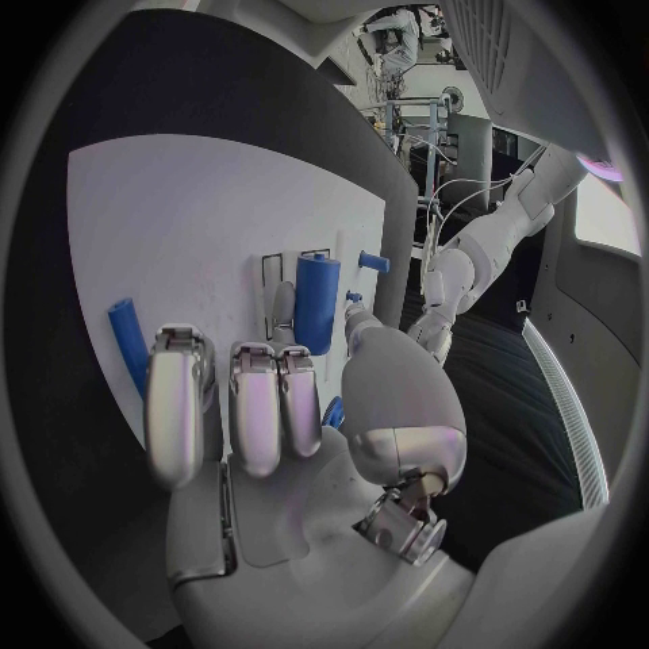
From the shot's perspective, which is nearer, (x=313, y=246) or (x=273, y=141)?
(x=273, y=141)

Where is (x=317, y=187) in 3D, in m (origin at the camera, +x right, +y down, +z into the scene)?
(-0.003, -0.111, 0.164)

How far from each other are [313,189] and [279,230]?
5.4 cm

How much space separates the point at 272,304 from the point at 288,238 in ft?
0.164

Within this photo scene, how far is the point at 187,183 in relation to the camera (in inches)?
3.10

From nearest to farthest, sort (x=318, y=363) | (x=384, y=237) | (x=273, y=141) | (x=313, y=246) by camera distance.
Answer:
(x=273, y=141)
(x=313, y=246)
(x=318, y=363)
(x=384, y=237)

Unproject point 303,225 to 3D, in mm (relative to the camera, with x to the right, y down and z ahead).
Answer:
(-15, -75, 162)

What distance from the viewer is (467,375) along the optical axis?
1311mm

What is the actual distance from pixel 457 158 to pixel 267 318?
1.636m

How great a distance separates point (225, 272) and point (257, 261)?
2.8 centimetres

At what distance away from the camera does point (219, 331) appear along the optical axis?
0.397 ft

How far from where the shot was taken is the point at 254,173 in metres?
0.112

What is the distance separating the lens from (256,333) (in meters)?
0.148

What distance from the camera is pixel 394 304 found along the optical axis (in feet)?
1.741

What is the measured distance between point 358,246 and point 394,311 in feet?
1.164

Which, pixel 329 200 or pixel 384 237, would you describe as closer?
pixel 329 200

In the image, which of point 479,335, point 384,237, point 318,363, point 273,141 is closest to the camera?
point 273,141

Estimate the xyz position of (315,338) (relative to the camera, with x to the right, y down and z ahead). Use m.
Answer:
(-0.003, 0.009, 0.133)

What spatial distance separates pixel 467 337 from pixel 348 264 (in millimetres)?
2256

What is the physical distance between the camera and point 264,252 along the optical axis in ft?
0.448

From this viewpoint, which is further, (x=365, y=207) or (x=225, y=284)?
(x=365, y=207)

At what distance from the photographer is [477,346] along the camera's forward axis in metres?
1.595

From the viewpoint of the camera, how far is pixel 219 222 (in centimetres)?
10.3
